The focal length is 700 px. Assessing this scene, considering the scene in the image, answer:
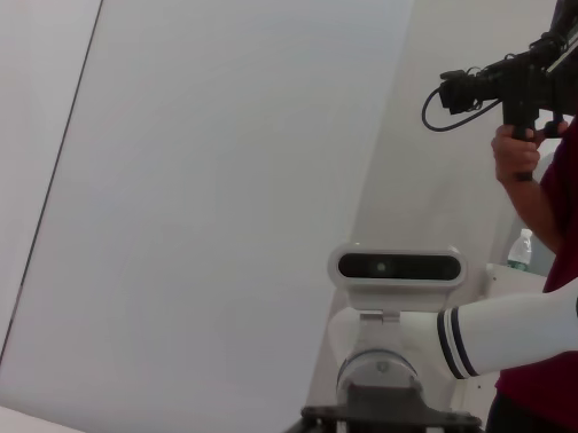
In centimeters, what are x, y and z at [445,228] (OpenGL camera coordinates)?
(44.5, -3.4, -197.7)

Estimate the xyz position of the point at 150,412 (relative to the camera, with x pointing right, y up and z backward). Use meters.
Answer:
(-0.178, -0.255, -0.910)

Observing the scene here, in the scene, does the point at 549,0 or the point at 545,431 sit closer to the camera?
the point at 545,431

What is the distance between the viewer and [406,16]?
960 mm

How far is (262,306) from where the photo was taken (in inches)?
36.38

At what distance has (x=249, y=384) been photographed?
916 mm

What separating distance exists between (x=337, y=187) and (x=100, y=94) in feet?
1.11

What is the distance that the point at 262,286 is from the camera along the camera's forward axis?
0.93m

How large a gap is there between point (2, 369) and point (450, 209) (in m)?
1.37

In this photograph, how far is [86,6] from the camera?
2.953ft

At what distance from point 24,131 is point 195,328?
1.057ft

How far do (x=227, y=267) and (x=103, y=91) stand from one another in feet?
0.94

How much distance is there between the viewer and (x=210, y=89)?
93.8 cm

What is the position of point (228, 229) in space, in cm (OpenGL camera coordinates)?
(-8.0, -1.8, -92.9)

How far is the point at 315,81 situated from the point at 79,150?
32.6 centimetres

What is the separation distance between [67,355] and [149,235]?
187mm

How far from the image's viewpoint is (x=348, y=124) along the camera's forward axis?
0.95m

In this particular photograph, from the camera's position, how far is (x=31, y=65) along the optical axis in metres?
0.80

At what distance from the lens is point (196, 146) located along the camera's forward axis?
93.4cm

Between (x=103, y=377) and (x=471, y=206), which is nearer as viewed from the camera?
(x=103, y=377)
